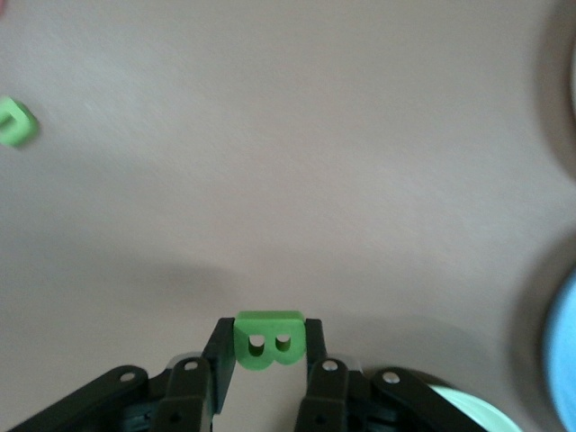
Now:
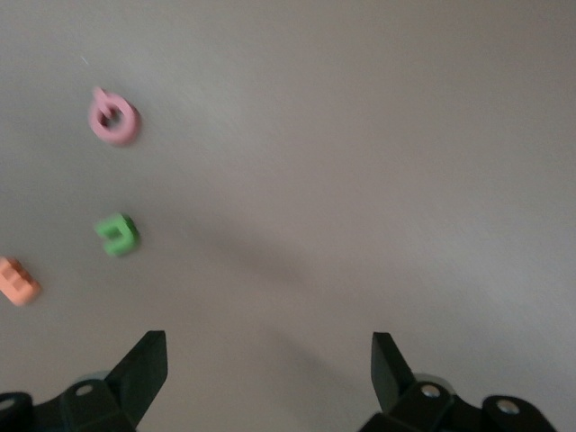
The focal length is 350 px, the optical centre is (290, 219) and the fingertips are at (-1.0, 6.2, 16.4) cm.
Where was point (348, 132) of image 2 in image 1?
out of view
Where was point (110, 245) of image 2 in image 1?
[3, 133]
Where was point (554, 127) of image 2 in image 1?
out of view
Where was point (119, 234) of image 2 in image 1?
[12, 120]
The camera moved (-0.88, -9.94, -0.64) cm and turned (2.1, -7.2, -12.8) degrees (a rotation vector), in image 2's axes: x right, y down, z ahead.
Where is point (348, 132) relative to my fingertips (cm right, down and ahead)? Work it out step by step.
Match in image 1: out of view, so can't triangulate
Estimated depth: about 24.4 cm
Right of the camera = (x - centre x) * depth / focal length = (348 - 290) * 24.4 / 350 = 4.0 cm
Down from the camera = (y - centre y) * depth / focal length = (132 - 219) * 24.4 / 350 = -6.1 cm
Offset = (right, down, depth) - fingertips = (4.0, -6.1, 24.4) - (-1.0, 6.2, 16.4) = (5.0, -12.3, 8.0) cm
Between the fingers? no
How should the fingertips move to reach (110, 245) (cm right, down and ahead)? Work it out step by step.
Match in image 1: (3, 133)
Lens distortion: small
Corrected for the turn = (3, 133) rotated by (-2.1, 7.2, 12.8) degrees = (94, 102)
Parallax in y = 102 - 245 = -143 px
Pixels from centre = 102 - 219 = -117 px
Depth = (focal length * move down - pixels from centre * move ahead) / parallax = (350 * (-9.94) - (-117) * (-0.64)) / (-143) = (-3479 - 74.88) / (-143) = -3553.88 / (-143) = 24.9 cm
Right of the camera: about -13.0 cm
Down from the camera: about 1.8 cm
Offset = (right, down, depth) - fingertips = (-13.0, 1.8, 24.9) - (-1.0, 6.2, 16.4) = (-12.0, -4.4, 8.5) cm
Between the fingers? no
